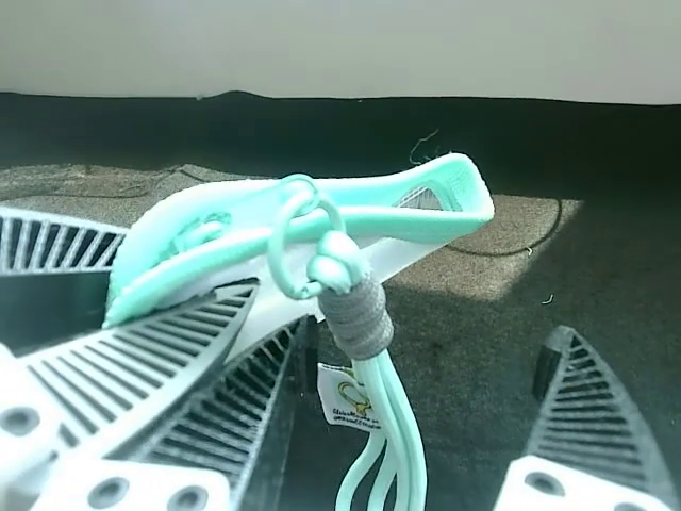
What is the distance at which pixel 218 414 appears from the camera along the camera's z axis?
9.1 cm

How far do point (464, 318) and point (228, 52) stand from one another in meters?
0.319

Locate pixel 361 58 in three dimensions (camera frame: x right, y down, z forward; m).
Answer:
(0.022, -0.161, 0.412)

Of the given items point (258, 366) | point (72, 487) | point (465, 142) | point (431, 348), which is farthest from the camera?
point (465, 142)

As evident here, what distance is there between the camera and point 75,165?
51.9 cm

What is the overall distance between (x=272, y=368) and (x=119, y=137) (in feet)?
1.648

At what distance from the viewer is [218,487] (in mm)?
73

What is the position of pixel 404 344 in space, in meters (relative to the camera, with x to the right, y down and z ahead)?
(0.044, 0.061, 0.305)

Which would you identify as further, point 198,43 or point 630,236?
point 198,43

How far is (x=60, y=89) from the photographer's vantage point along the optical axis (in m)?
0.535

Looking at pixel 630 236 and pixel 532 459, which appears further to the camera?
pixel 630 236

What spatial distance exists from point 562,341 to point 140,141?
1.652 ft

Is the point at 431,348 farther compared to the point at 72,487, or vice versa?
the point at 431,348

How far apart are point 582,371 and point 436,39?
0.339m

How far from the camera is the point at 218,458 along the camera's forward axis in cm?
8.3

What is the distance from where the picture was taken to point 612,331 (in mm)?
280

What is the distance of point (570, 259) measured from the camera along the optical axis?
12.49 inches

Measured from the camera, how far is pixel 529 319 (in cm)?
29.6

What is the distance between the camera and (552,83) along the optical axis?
1.244 ft

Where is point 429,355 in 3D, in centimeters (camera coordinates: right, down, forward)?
(5.8, 6.6, 29.7)

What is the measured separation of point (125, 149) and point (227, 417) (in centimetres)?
49.2

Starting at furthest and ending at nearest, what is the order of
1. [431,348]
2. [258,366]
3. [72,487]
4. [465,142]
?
[465,142], [431,348], [258,366], [72,487]
